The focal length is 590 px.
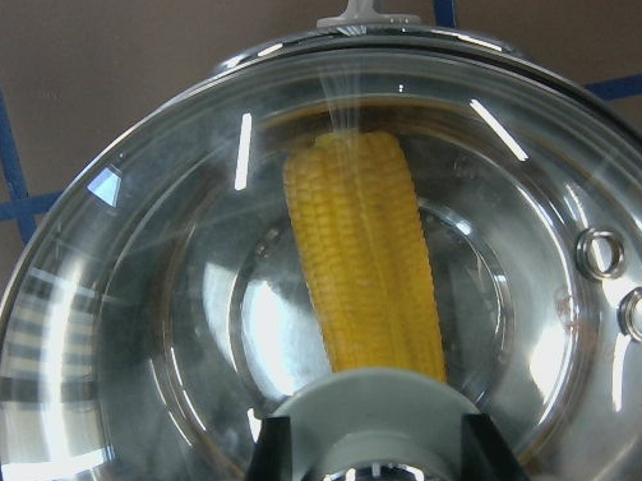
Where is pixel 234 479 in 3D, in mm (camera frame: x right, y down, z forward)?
(-41, 113, 284)

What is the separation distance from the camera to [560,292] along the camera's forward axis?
0.263 m

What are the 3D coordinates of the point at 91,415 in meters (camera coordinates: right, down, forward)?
(-0.084, 0.064, 0.220)

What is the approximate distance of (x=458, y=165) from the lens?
242 millimetres

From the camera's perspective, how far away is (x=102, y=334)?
0.222 m

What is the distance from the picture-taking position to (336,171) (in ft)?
0.724

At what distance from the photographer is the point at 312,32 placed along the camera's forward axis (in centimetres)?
18.6

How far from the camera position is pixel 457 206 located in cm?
26.6

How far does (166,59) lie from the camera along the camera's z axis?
0.304 meters

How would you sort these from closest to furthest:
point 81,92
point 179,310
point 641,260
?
point 641,260 < point 179,310 < point 81,92

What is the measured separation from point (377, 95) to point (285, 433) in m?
0.107

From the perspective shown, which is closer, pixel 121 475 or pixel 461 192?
pixel 121 475

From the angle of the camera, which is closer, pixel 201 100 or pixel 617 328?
pixel 201 100

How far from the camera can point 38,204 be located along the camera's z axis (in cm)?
32.2

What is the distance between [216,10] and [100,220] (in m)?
0.152

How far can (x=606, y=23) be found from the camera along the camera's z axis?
287 mm

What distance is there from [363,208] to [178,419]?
0.135 m

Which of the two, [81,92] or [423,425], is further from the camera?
[81,92]

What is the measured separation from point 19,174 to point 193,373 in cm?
14.6

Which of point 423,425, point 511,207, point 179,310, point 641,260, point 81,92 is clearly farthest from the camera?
point 81,92

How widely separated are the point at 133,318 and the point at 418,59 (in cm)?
15.1

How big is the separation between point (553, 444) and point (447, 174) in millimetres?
136

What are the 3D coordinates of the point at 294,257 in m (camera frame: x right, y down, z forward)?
(-0.013, 0.008, 0.283)
